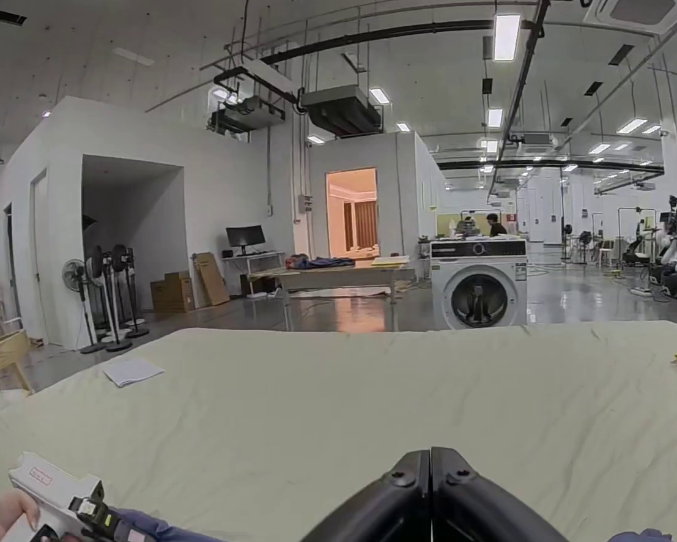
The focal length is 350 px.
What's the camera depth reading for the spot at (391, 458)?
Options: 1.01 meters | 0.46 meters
0.46 meters
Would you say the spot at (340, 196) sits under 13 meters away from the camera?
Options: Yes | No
Yes
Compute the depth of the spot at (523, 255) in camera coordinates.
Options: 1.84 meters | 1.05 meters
1.84 meters
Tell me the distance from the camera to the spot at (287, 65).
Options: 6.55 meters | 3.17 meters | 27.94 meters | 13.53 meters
6.55 meters
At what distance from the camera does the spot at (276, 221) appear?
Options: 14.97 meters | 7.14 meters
7.14 meters
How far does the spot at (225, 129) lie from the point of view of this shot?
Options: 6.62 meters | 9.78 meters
6.62 meters
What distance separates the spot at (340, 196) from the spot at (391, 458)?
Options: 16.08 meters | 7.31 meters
7.31 meters
